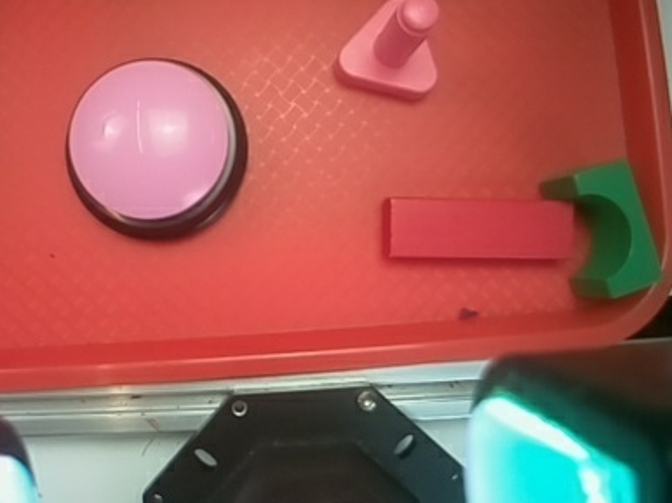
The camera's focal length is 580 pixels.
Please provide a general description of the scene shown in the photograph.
The photograph shows a red tray holding a round pink push button with a black base, a pink triangular piece with a peg, a red rectangular block and a green block with a curved cut-out. Below the tray are a metallic rail and a black plate with holes in it. Blurred dark objects, with bright turquoise on the right-hand one, appear in the lower corners.

Please determine how far apart the bolt seen at column 396, row 49 and the spot at pixel column 479, row 51 are. (Unit: meters) Leave out the unit.
0.054

Please verify whether the lens is less than 0.6 meters from the spot at pixel column 479, row 51.
yes

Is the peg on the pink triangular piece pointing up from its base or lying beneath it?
The peg is pointing up from its base.

I'm wondering how far the spot at pixel column 450, row 242 is from the spot at pixel column 194, row 368. (Unit: meters) Leave out the unit.
0.137

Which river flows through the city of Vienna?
The Danube flows through Vienna.

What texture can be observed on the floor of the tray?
The floor of the tray has a raised, woven-looking crisscross texture.

